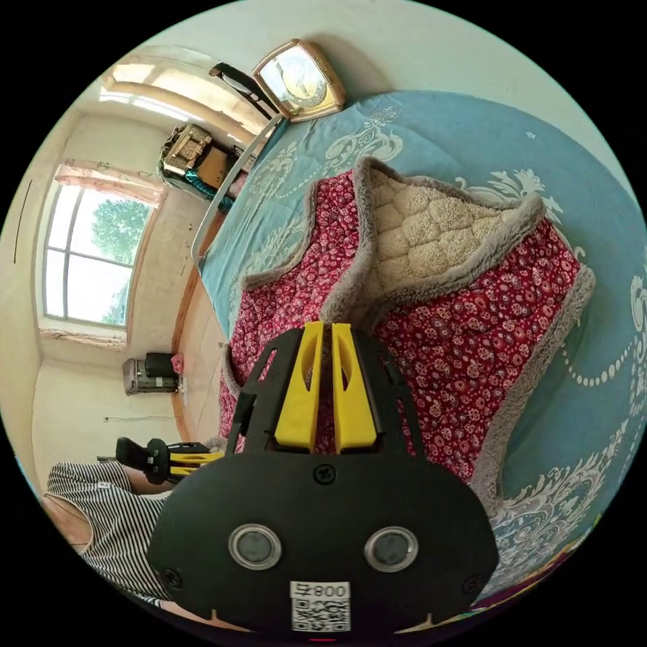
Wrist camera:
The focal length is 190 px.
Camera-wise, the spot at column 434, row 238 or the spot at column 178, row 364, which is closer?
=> That would be the spot at column 434, row 238.
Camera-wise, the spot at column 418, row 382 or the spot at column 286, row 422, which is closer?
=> That would be the spot at column 286, row 422.
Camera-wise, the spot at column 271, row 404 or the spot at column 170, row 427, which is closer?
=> That would be the spot at column 271, row 404.
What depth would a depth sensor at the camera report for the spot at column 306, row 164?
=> 396 millimetres or so.
